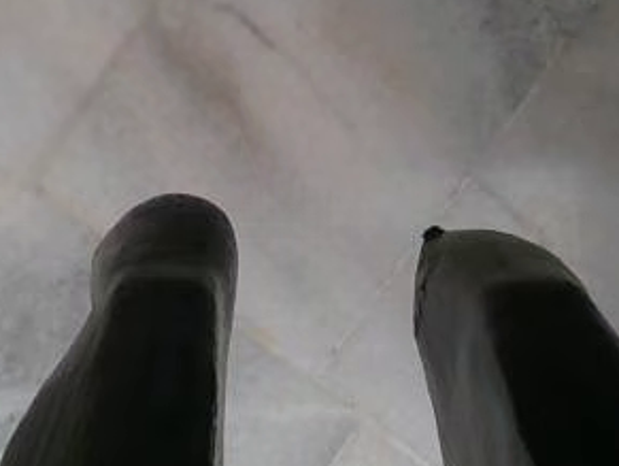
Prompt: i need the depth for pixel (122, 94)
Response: 25.8 inches

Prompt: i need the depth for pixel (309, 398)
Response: 25.3 inches

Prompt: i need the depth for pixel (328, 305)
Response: 25.2 inches

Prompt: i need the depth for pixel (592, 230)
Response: 24.5 inches

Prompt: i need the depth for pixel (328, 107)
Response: 25.2 inches

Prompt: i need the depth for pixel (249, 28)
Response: 25.4 inches

